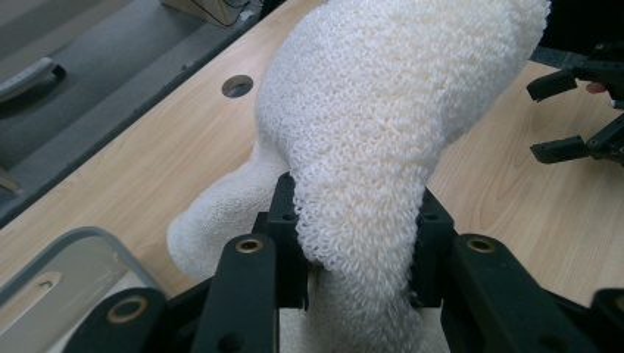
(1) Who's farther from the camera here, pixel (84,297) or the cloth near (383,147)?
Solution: Pixel (84,297)
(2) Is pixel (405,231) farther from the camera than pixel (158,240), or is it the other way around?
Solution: Pixel (158,240)
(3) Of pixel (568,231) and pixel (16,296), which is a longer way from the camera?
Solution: Pixel (568,231)
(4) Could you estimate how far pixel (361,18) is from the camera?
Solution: 8.7 cm
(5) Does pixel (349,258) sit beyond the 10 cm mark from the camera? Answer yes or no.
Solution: No
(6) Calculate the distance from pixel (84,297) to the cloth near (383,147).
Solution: 36.4 cm
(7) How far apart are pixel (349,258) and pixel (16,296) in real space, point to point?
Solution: 32.3 cm
